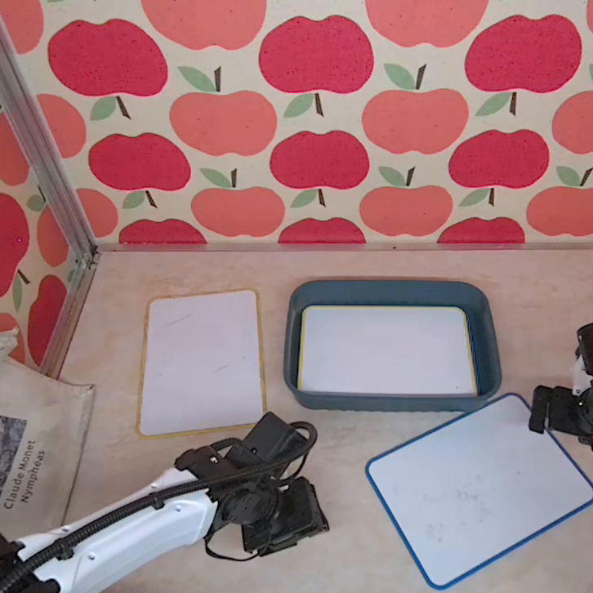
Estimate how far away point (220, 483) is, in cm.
60.1
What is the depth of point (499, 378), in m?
0.955
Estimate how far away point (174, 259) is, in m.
1.217
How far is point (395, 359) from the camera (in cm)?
104.8
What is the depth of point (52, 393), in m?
0.974
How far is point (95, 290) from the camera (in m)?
1.166
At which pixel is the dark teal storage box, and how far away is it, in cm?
(372, 346), 105.1 cm
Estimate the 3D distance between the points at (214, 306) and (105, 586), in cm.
68.5
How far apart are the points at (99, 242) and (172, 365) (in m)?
0.393
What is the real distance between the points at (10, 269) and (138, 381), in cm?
29.0
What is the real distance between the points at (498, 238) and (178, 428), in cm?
75.5
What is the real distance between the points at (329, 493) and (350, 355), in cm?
24.7
